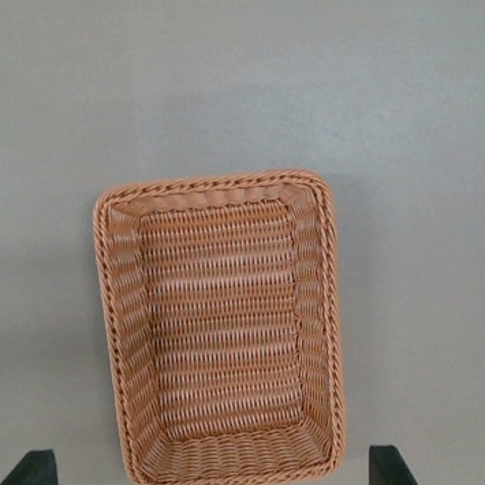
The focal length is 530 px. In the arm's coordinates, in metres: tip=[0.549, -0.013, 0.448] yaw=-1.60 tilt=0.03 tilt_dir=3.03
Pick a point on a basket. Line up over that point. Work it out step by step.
Basket: pixel (216, 268)
Spot straight below the gripper: (236, 259)
Error right in the image ≈ -0.023 m
Error up in the image ≈ -0.010 m
Image right, in the arm's axes = (cos(yaw), sin(yaw)) = (cos(-1.60), sin(-1.60)) = (-0.029, -1.000)
Image up, in the arm's axes = (-sin(yaw), cos(yaw)) = (1.000, -0.029)
Move = error right · image right + error up · image up = -0.023 · (-0.029, -1.000) + (-0.010) · (1.000, -0.029) = (-0.009, 0.023) m
Goal = tip + move = (0.549, -0.013) + (-0.009, 0.023) = (0.540, 0.010) m
Length of the move = √((-0.009)² + 0.023²) = 0.025 m
Lined up before the move (within 0.02 m)? 0.025 ≥ 0.02, so no
